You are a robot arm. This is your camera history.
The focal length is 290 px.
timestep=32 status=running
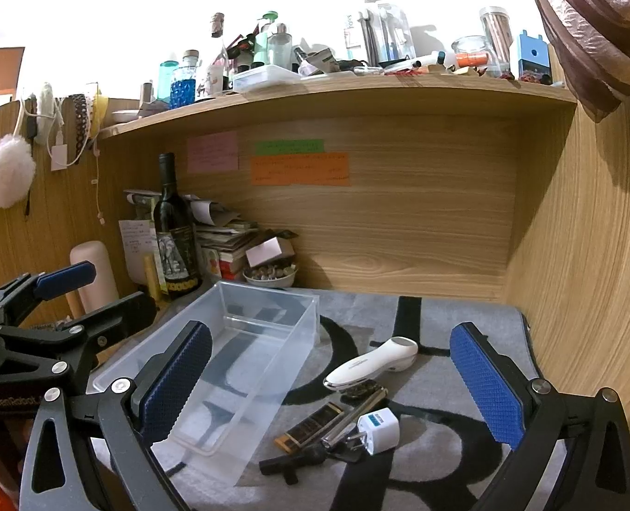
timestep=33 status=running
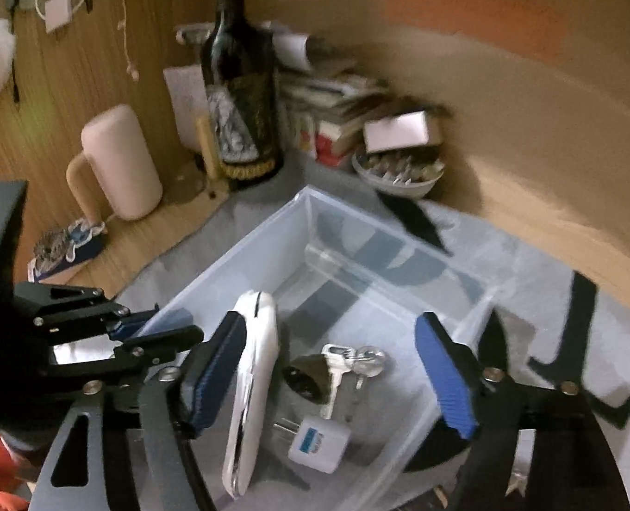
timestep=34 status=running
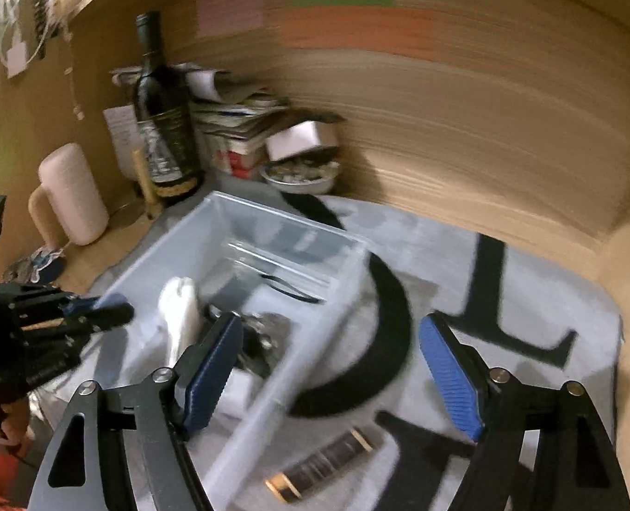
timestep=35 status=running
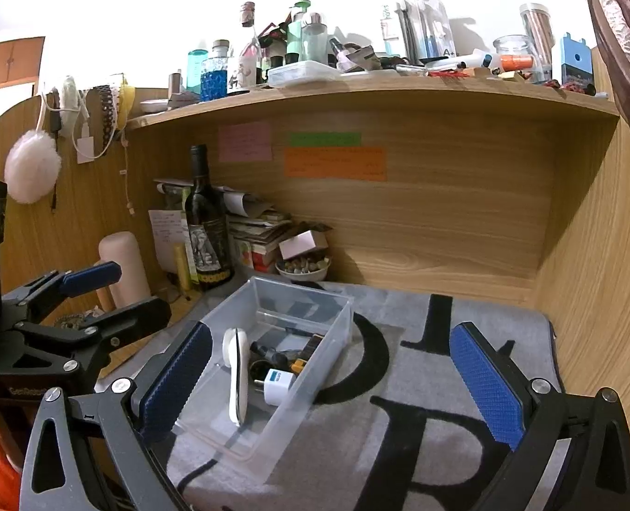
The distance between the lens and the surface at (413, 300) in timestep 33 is 22.2 cm.
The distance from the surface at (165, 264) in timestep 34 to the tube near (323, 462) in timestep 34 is 20.9 cm.
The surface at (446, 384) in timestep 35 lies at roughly 30.8 cm from the camera.
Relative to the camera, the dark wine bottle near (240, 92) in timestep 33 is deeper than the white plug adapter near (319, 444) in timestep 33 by 9.5 cm.
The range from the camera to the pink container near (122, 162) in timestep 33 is 28.4 cm.
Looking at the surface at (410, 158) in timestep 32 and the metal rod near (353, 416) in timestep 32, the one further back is the surface at (410, 158) in timestep 32.
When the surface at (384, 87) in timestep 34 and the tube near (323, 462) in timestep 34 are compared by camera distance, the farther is the surface at (384, 87) in timestep 34.
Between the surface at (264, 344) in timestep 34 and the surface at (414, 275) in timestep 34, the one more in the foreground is the surface at (264, 344) in timestep 34.
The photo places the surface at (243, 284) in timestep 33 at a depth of 21.3 cm.
